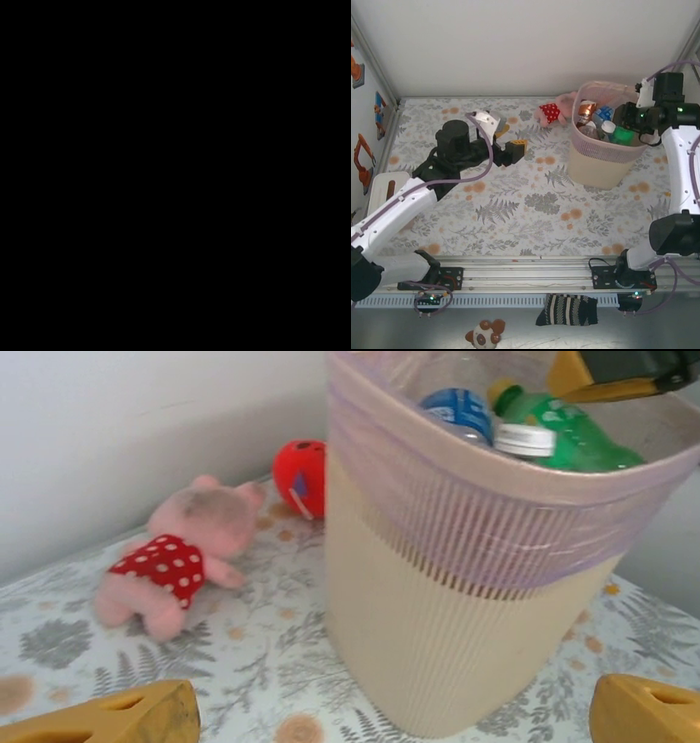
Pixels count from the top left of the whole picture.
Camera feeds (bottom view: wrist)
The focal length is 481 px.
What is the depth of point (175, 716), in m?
0.09
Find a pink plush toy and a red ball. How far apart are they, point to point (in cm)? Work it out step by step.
Pink plush toy: pixel (172, 566), depth ≈ 46.7 cm
Red ball: pixel (301, 475), depth ≈ 60.7 cm
Gap in the image plane ≈ 14.5 cm
Depth gap = 60.7 - 46.7 = 14.0 cm
Total distance = sqrt(gap in the image plane^2 + depth gap^2) = sqrt(14.5^2 + 14.0^2) = 20.2 cm
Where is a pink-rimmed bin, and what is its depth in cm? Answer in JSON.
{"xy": [426, 634], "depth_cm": 34.0}
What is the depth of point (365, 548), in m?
0.34
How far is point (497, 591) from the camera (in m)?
0.30
